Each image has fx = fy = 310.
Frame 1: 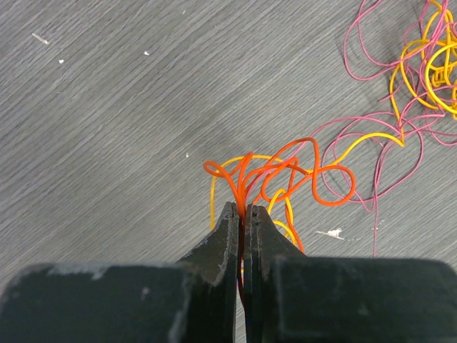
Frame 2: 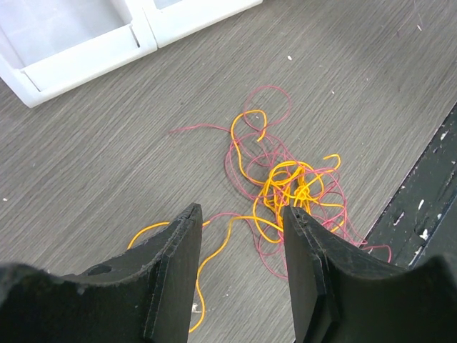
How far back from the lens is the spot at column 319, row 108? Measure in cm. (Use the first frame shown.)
Approximately 21.6 cm.
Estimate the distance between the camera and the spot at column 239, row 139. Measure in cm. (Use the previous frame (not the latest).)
Its depth is about 22.1 cm.
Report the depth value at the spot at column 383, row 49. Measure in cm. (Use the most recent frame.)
Estimated at 36.0 cm.
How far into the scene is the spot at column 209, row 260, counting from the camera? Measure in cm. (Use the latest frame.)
29.5 cm from the camera.
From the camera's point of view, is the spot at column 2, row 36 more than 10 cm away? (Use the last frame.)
Yep
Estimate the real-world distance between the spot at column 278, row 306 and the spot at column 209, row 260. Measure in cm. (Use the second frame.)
About 8.2 cm.
